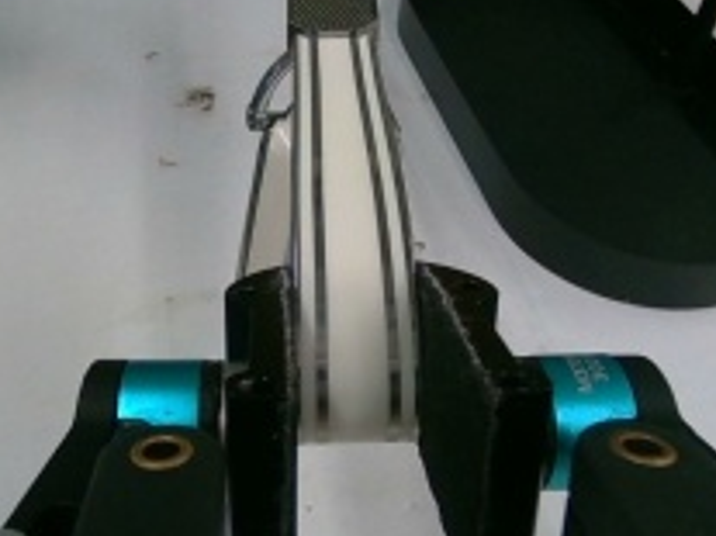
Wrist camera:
Query: Need depth of the flat silver metal strap @ (340, 219) from the camera. Report lengths in inches. Just the number.
Result: 3.6
Query: what's the gap in depth from pixel (555, 399) to pixel (652, 195)
Report lengths in inches. Just the number.
Result: 12.7
Query: Tell me how far into the scene pixel (178, 281) sits, measured from the camera. Report lengths in inches. Just the number.
Result: 13.1
Query: So how far is pixel (254, 430) from pixel (195, 171) (inches)? Just the number.
Result: 13.0
Query: Which one is closer up, pixel (658, 91) or pixel (254, 430)?
Result: pixel (254, 430)
Query: How far does the camera sit from pixel (195, 171) (inches)? Just the number.
Result: 15.1
Query: Check: pixel (1, 247) nearer than 27 inches to camera? Write 1 for yes and 0 for no.
Result: 1
